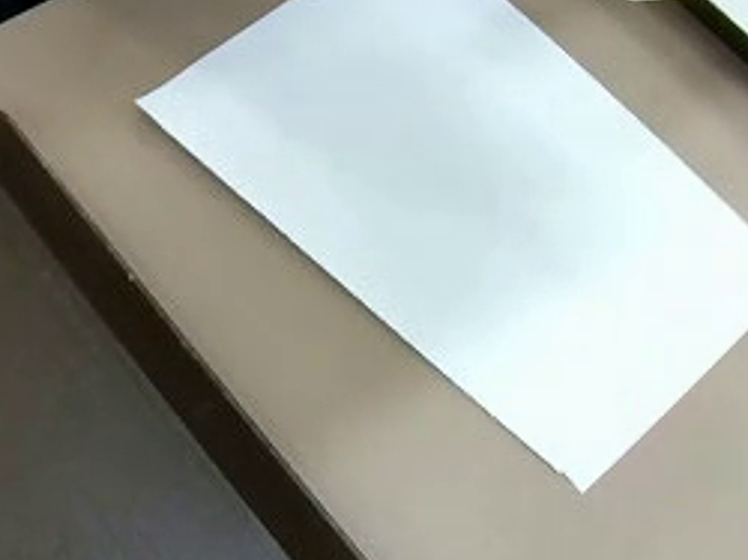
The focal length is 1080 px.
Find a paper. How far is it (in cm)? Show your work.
Pixel: (399, 121)
Edges: (276, 11), (692, 386)
Span in the image = √((692 - 276)² + (386 - 11)²) = 560 px
Physical span ≈ 32.2 cm
Distance = focal length × physical span / span in the image = 1080 × 32.2 / 560 = 62.1 cm
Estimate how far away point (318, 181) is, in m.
0.573
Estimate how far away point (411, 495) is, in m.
0.505
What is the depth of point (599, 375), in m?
0.552
